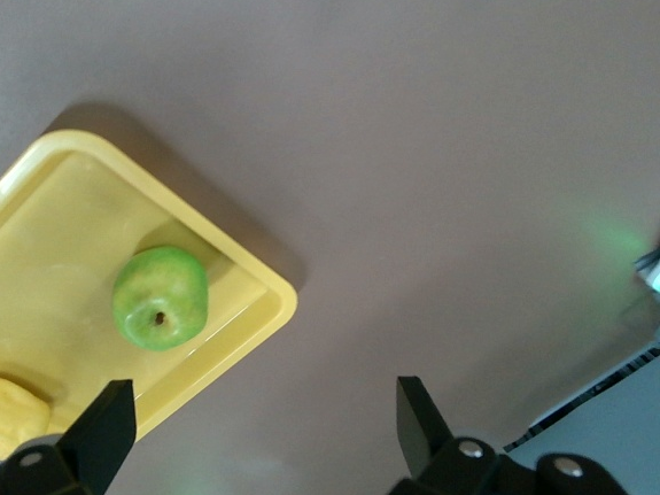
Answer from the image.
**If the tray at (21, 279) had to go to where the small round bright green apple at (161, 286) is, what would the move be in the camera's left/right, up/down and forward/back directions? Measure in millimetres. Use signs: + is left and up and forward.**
[-131, +0, -37]

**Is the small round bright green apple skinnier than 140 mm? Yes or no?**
yes

